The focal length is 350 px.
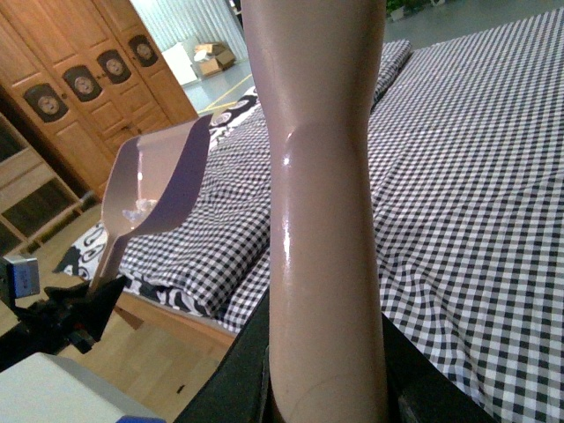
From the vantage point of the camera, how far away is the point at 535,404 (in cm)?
40.7

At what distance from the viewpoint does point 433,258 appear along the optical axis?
0.63 metres

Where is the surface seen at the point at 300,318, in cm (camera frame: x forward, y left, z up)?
(6.8, -0.4, -2.0)

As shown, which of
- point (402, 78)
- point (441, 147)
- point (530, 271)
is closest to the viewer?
point (530, 271)

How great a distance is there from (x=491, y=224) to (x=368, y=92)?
0.65 metres

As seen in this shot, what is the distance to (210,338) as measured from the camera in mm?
934

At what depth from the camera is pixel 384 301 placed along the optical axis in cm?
59.2

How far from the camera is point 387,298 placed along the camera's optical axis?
0.59m

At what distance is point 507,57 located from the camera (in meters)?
1.09

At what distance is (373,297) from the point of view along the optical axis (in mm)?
71

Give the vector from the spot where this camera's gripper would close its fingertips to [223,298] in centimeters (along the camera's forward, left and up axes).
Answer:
(69.2, 14.1, -16.5)

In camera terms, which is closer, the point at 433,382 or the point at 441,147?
the point at 433,382

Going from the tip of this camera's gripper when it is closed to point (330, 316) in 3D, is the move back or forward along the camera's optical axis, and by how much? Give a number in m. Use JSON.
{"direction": "back", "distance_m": 0.034}

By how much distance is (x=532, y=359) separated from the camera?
442mm

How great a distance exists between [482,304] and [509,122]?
53.9 cm

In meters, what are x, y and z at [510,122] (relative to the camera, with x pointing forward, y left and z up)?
(0.838, -0.550, 0.223)

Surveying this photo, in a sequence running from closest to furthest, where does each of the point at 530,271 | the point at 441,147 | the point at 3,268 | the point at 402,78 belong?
the point at 3,268, the point at 530,271, the point at 441,147, the point at 402,78

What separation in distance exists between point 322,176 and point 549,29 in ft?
4.83

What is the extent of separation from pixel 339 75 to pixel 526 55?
4.237 feet

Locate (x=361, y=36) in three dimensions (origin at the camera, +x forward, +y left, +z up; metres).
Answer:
(0.087, -0.020, 0.045)

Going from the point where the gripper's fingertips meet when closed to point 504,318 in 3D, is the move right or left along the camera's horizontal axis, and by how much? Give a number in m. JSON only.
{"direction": "right", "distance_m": 0.307}

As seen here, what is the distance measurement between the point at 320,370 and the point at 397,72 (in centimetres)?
148.5

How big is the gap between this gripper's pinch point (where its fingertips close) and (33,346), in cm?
44.8

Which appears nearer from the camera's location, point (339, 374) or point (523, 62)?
point (339, 374)

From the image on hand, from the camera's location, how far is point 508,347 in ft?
1.52
